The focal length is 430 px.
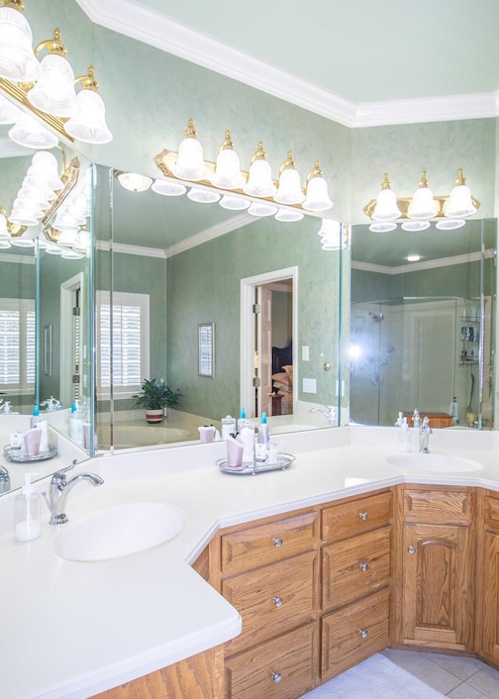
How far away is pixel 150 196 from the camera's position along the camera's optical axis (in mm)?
1893

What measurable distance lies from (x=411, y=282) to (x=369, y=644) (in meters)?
1.85

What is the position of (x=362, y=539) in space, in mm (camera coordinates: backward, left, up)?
(-1763, -469, -785)

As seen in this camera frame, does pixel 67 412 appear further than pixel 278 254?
No

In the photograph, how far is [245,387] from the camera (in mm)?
2130

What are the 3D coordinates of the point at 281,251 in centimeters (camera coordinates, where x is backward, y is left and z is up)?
(-228, -17, 50)

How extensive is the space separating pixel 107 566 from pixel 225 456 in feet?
3.26

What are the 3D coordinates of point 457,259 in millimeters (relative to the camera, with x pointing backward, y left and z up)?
(-2487, -1193, 509)

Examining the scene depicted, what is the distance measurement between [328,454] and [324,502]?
0.63 metres

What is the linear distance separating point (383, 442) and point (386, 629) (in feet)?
3.07

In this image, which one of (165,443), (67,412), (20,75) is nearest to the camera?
(20,75)

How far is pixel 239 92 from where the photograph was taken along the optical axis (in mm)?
2152

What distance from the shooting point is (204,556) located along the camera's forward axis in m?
1.30

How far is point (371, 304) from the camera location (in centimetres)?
255

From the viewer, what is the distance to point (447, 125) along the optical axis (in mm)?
2483

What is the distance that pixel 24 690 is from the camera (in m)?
0.66

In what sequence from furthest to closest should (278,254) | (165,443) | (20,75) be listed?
(278,254)
(165,443)
(20,75)

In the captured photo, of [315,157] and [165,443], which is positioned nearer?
[165,443]

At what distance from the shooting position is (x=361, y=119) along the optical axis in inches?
100

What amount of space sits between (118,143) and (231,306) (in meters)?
0.83

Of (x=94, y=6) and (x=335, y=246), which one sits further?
(x=335, y=246)

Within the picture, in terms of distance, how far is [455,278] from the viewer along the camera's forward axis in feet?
8.16

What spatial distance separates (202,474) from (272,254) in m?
1.14
